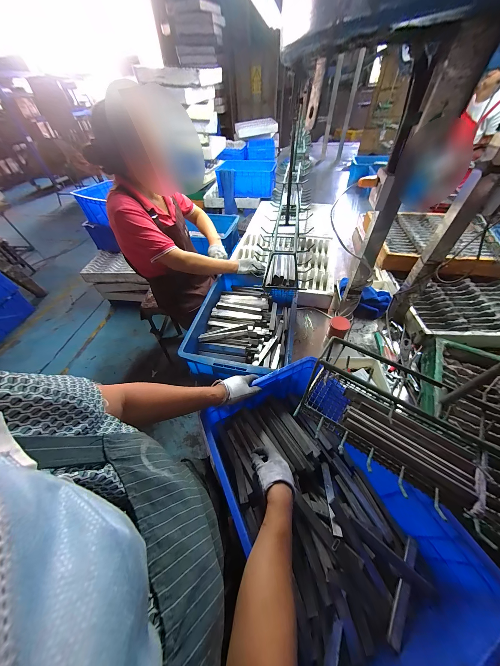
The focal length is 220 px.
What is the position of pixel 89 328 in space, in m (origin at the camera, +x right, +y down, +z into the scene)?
(-1.337, -0.039, 1.808)

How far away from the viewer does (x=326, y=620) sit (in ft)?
1.25

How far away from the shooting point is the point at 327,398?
44.7cm

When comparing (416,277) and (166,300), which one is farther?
(166,300)

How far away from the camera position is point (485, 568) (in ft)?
1.13

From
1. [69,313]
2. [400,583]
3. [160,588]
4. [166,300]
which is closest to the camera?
[160,588]

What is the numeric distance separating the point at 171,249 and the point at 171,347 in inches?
31.32

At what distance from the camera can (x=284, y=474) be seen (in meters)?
0.42

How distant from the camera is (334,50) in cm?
21.1

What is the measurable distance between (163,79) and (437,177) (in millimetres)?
2106

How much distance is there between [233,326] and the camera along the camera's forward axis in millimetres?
818

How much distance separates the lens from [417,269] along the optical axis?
76.6 cm

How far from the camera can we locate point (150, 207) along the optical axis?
799mm

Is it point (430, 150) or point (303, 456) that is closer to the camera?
point (303, 456)

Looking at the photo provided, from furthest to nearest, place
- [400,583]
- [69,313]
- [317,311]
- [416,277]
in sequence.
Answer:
[69,313] > [317,311] > [416,277] > [400,583]

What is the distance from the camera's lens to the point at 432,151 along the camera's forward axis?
1.50 metres

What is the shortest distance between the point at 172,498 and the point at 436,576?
0.58 metres

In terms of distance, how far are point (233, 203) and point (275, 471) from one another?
2.28 meters

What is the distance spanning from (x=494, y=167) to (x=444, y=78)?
640mm

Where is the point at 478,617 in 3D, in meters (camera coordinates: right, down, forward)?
(0.350, 0.436, 0.333)

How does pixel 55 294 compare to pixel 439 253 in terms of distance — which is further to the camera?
pixel 55 294

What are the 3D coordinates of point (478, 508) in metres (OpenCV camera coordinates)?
(0.305, 0.234, 0.290)

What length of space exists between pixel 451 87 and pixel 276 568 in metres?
0.55
